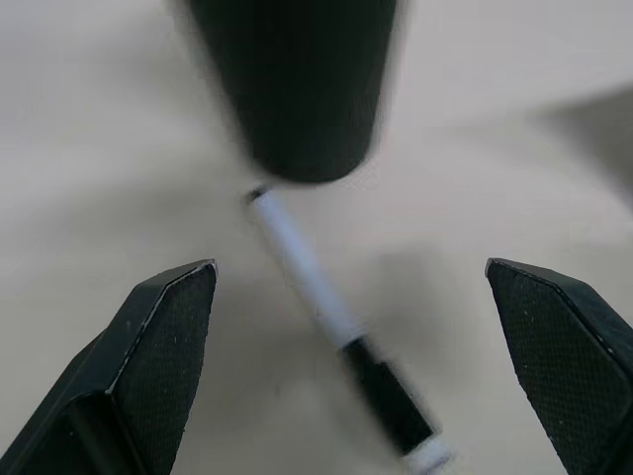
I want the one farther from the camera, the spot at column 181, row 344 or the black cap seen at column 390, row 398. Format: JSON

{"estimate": "black cap seen at column 390, row 398"}

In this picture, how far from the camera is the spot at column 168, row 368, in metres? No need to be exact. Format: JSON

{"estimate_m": 0.07}

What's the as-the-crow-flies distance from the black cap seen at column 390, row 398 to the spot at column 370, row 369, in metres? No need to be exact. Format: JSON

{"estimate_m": 0.01}

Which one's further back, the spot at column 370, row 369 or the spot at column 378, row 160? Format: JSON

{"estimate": "spot at column 378, row 160"}

